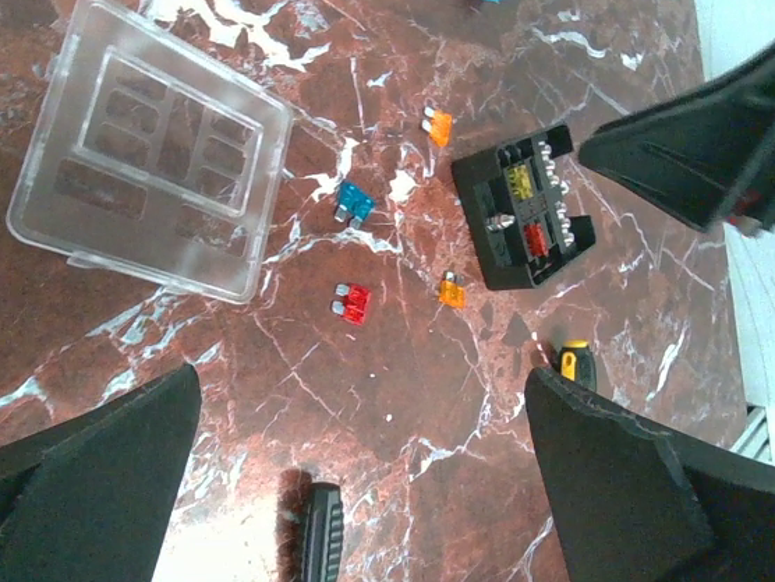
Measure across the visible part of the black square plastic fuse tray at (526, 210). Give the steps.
Real size ≈ 8.6 cm
Edge pixels: (507, 142), (549, 277)
Size in pixels = √((549 − 507)² + (277 − 142)²) = 141 px
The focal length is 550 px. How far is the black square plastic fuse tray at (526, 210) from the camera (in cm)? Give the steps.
Distance from the camera = focal length × real size ÷ size in pixels = 550 × 8.6 ÷ 141 = 33.5 cm
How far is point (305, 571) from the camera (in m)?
0.23
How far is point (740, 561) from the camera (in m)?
0.06
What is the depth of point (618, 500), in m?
0.09
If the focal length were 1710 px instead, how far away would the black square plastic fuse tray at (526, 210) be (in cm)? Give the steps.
Distance from the camera = focal length × real size ÷ size in pixels = 1710 × 8.6 ÷ 141 = 104.3 cm
